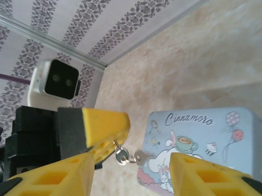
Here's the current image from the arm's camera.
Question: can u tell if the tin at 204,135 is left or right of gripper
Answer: right

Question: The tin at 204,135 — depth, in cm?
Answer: 20.6cm

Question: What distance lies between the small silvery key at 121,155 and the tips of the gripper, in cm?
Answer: 5.1cm

